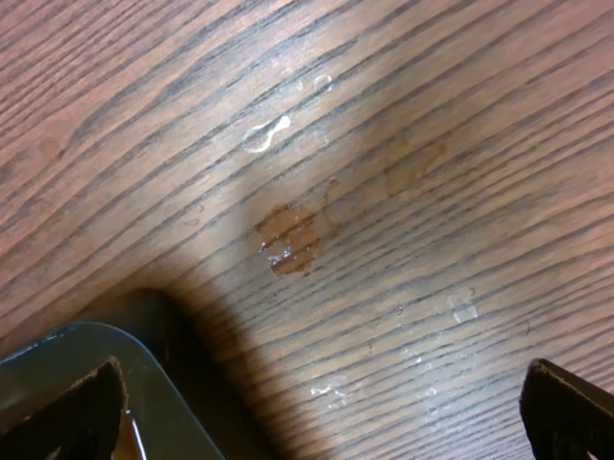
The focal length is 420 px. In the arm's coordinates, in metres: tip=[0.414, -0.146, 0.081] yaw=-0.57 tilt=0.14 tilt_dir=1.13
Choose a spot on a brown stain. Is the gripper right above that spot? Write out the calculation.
Brown stain: pixel (289, 240)
Going straight down, the gripper lands at: (325, 253)
Gap right in the picture ≈ -0.015 m
Gap up in the picture ≈ 0.006 m
Picture right, in the arm's axes = (cos(yaw), sin(yaw)) = (cos(-0.57), sin(-0.57)) = (0.842, -0.540)
Picture up, in the arm's axes = (-sin(yaw), cos(yaw)) = (0.540, 0.842)
Move = gap right * picture right + gap up * picture up = -0.015 * (0.842, -0.540) + 0.006 * (0.540, 0.842) = (-0.009, 0.013) m
Target = tip + move = (0.414, -0.146) + (-0.009, 0.013) = (0.405, -0.133) m
Distance to move = sqrt((-0.009)^2 + 0.013^2) = 0.016 m
Lined up (within 0.02 m)? 0.016 < 0.02, so yes
